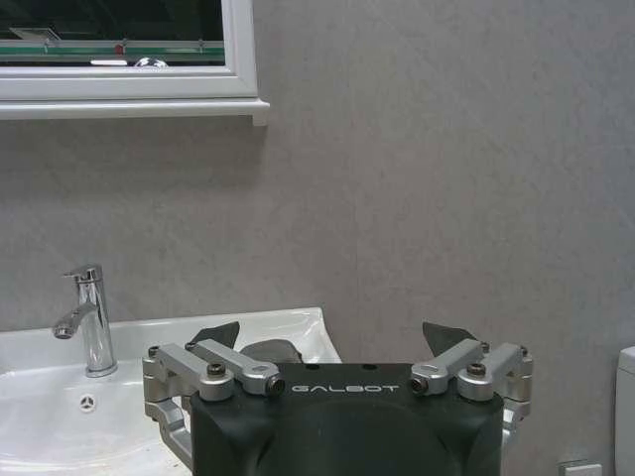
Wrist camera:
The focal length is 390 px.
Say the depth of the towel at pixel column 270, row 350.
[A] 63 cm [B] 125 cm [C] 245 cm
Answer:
[A] 63 cm
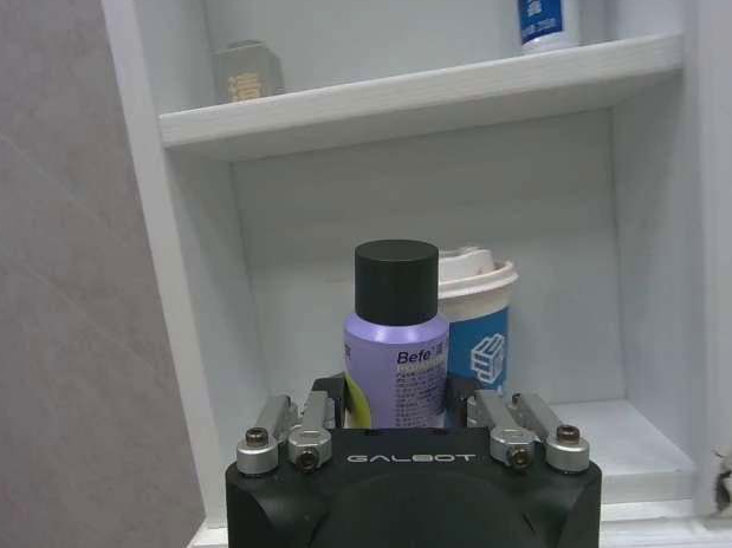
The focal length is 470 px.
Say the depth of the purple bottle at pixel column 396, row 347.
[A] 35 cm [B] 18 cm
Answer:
[B] 18 cm
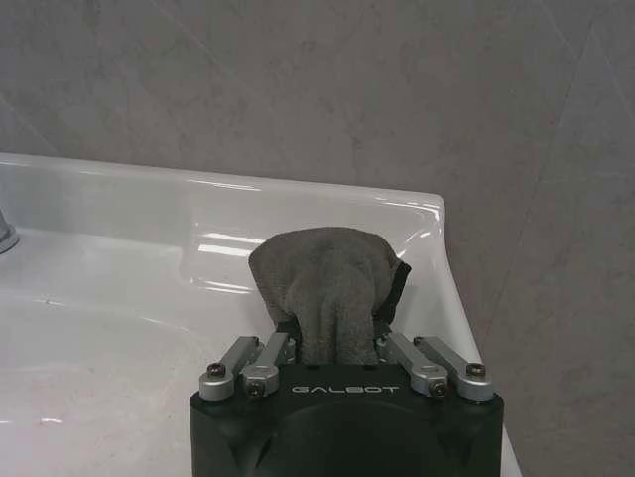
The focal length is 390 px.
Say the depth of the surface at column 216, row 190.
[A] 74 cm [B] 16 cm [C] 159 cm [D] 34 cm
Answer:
[D] 34 cm
